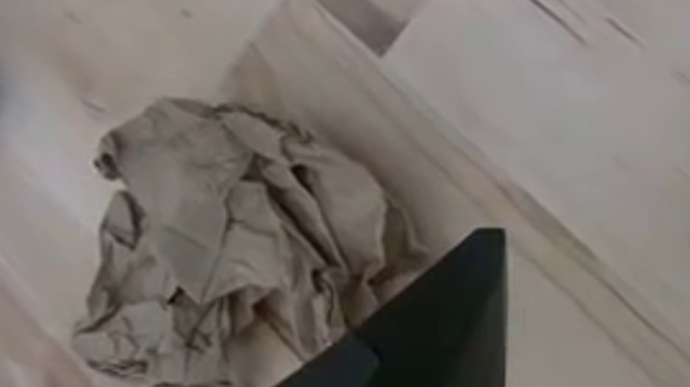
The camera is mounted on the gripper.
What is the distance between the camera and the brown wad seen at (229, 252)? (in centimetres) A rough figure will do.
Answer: 20 centimetres.
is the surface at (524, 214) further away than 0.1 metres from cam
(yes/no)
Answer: Yes.
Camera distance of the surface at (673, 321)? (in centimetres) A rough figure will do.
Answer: 17 centimetres.
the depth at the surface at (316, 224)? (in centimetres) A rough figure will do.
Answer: 19 centimetres.
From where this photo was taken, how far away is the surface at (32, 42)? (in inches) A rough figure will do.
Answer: 10 inches.
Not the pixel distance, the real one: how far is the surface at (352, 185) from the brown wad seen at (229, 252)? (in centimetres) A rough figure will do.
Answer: 4 centimetres.
